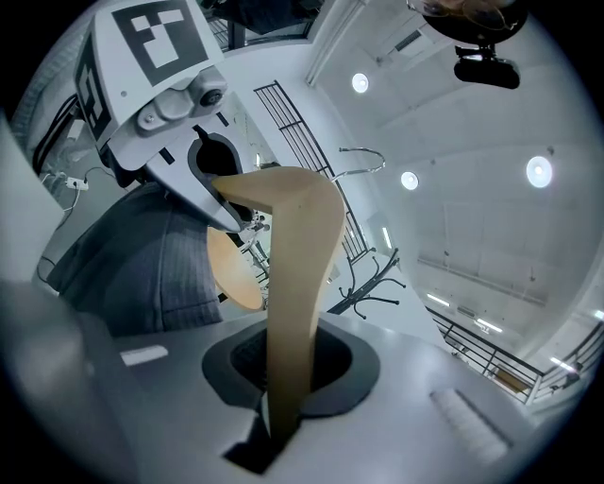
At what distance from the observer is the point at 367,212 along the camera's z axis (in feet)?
14.631

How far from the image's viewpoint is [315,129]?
3545mm

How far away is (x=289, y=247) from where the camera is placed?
0.084 metres

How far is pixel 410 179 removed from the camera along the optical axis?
3166mm

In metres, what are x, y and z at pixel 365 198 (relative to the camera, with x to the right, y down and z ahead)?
(2.115, -1.354, 4.323)

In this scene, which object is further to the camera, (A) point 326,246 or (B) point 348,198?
(B) point 348,198

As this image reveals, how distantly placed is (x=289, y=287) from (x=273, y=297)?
0.010m

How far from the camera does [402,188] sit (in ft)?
12.262

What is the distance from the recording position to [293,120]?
3414mm

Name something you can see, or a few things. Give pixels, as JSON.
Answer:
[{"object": "coat rack", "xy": [373, 279]}, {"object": "hook", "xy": [358, 171]}]

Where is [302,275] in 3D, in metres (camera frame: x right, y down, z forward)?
(0.001, 0.020, 0.078)

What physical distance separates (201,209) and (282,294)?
88 mm

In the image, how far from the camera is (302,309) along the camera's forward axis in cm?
7.1

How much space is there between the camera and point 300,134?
11.651 ft

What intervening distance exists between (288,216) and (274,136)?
173.24 inches

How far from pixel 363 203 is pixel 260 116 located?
13.363ft

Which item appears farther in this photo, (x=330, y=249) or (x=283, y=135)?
(x=283, y=135)

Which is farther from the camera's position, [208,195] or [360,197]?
[360,197]
